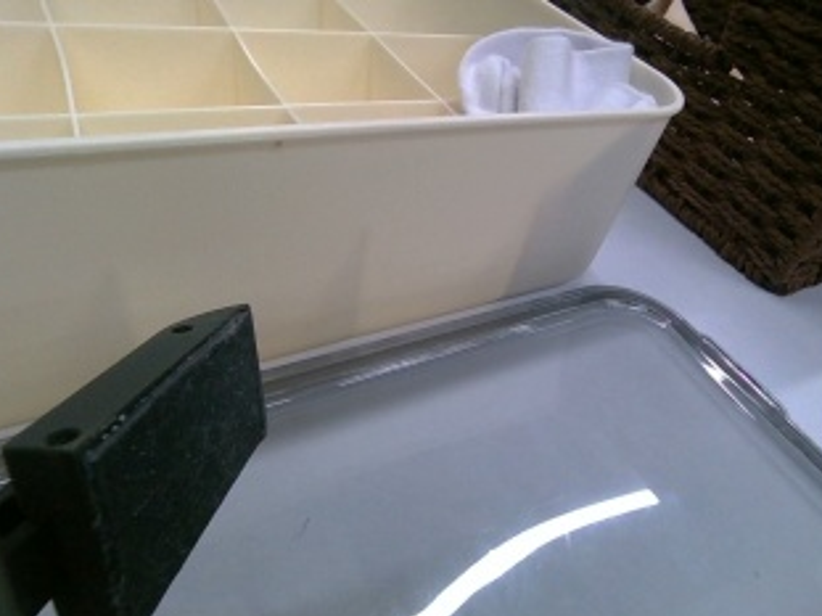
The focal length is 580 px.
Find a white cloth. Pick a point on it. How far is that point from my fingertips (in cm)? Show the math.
Where the fingertips would meet: pixel (536, 327), depth ~ 11.2 cm
White cloth: pixel (529, 70), depth ~ 18.6 cm
Ahead = object depth - fingertip depth = 18.6 - 11.2 = 7.4 cm
Right of the fingertips ~ 0.5 cm
Down from the fingertips ~ -8.3 cm
Distance = sqrt(ahead**2 + right**2 + down**2) = sqrt(7.4**2 + 0.5**2 + (-8.3)**2) = 11.1 cm
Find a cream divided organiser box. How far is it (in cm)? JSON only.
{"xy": [199, 154], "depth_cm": 11.3}
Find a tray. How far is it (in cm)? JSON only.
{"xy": [529, 469], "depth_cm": 16.4}
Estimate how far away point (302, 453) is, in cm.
15.2
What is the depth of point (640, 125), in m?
0.177
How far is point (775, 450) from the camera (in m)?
0.188
